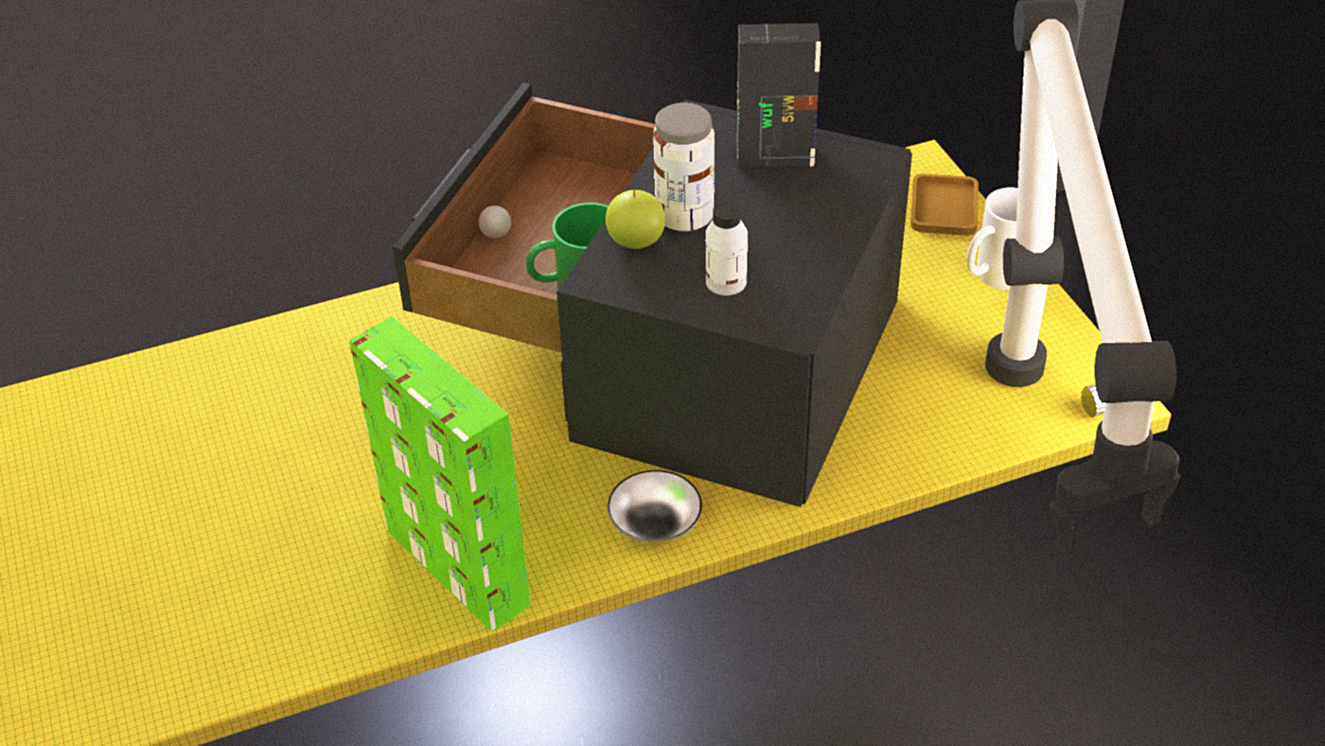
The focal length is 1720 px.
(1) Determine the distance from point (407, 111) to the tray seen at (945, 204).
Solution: approx 1.76 m
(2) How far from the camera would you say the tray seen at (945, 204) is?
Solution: Somewhere near 2.35 m.
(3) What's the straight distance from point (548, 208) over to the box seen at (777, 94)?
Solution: They're about 0.36 m apart.
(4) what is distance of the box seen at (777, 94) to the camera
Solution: 1.96 m from the camera.
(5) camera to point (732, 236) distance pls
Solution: Maybe 1.82 m.
